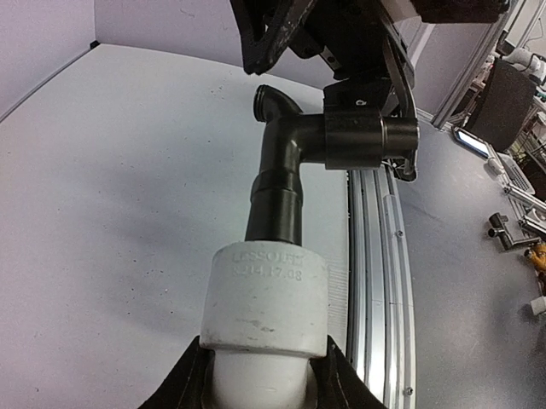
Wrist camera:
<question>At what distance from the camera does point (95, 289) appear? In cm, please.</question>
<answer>It's about 29.0 cm away.</answer>
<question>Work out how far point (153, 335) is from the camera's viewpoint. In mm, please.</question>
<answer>I'd estimate 277 mm.</answer>
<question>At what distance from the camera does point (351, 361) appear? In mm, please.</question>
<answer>About 304 mm from the camera.</answer>
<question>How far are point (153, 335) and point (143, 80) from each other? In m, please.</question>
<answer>0.530 m</answer>
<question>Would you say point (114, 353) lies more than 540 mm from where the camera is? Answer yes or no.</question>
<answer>No</answer>
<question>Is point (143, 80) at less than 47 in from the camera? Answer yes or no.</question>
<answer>Yes</answer>
